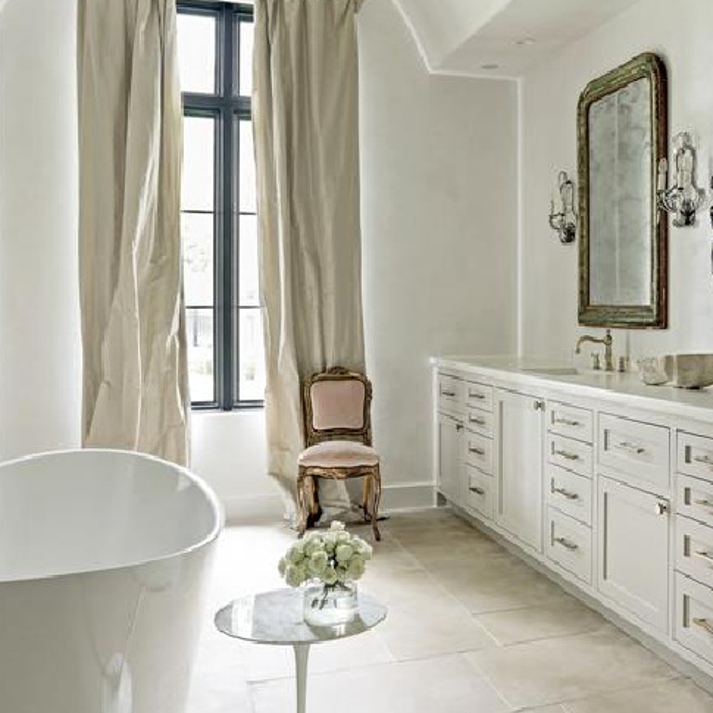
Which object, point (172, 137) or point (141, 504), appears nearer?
point (141, 504)

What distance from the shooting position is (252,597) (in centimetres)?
198

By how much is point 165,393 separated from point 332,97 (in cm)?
198

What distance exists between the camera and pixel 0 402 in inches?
161

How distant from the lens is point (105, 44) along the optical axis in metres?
4.01

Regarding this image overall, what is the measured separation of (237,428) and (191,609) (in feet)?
8.63

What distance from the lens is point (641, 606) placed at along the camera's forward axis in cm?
291

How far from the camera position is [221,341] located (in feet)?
15.1

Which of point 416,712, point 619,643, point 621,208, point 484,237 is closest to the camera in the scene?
point 416,712

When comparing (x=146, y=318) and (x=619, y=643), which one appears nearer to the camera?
(x=619, y=643)

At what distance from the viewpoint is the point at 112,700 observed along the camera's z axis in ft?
5.71

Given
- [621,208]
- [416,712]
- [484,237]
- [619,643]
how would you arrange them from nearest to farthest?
[416,712] < [619,643] < [621,208] < [484,237]

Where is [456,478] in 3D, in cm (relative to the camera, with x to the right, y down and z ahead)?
(58, 72, 453)

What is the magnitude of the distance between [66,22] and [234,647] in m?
3.44

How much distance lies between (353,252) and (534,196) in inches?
49.4

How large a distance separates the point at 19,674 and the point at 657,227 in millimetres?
3251

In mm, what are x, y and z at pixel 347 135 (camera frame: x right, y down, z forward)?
(-56, -1314, 4453)

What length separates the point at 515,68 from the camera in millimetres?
4760

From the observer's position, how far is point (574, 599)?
3.43 m

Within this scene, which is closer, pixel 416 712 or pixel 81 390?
pixel 416 712

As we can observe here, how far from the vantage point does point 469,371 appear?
14.1ft

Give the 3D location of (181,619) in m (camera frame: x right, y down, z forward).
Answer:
(-0.45, 0.67, 1.92)

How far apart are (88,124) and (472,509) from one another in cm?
302
